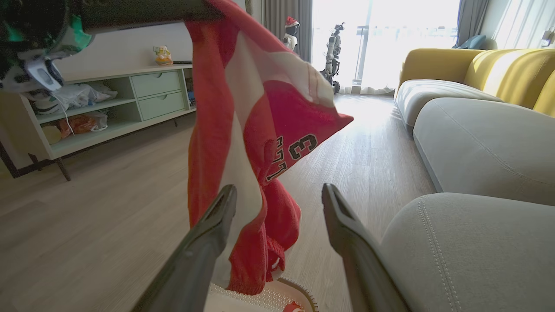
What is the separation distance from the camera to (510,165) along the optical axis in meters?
0.547

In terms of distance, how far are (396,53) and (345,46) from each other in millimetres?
781

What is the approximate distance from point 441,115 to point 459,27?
2.821 metres

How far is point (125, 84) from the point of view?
141.5 cm

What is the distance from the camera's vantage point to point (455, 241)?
315 millimetres

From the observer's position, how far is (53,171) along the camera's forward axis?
127.2 centimetres

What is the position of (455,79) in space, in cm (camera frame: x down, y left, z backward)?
(-80.5, -189.3, -222.8)

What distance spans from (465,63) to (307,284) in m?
2.729

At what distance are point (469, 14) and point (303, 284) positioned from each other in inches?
154.69

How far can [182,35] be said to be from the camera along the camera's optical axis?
2.120m

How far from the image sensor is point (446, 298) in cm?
25.5

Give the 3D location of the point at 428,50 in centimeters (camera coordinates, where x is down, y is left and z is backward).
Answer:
(-115.7, -165.5, -230.5)

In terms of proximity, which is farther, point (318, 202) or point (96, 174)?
point (96, 174)

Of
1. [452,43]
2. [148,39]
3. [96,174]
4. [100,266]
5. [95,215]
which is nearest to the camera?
[100,266]

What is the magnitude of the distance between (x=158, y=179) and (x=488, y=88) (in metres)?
2.488

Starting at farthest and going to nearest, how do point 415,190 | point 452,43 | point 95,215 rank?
point 452,43
point 415,190
point 95,215

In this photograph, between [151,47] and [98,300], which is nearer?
[98,300]

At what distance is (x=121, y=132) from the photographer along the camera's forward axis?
4.563 ft

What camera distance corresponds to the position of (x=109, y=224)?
0.853m

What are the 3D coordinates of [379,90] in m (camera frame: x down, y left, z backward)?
(-1.070, -1.695, -3.524)

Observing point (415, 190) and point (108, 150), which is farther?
point (108, 150)

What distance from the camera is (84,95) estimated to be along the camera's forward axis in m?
1.238

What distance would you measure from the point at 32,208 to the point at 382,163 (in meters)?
1.823
